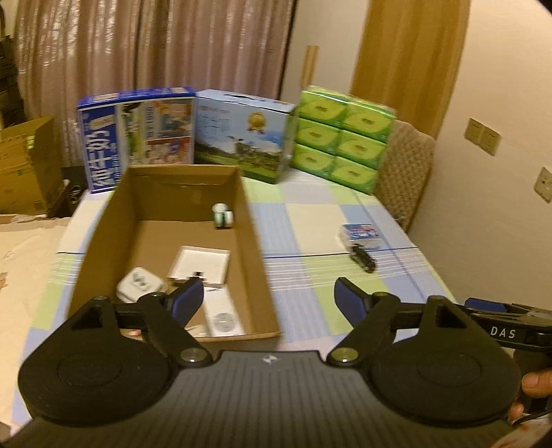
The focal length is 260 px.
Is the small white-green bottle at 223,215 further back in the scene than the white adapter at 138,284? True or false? true
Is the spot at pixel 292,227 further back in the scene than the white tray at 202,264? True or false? true
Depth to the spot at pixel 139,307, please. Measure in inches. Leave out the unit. 3
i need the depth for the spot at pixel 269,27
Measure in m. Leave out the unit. 1.24
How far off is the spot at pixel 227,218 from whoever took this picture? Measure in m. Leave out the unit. 0.51
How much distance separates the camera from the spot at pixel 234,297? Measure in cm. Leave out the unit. 39
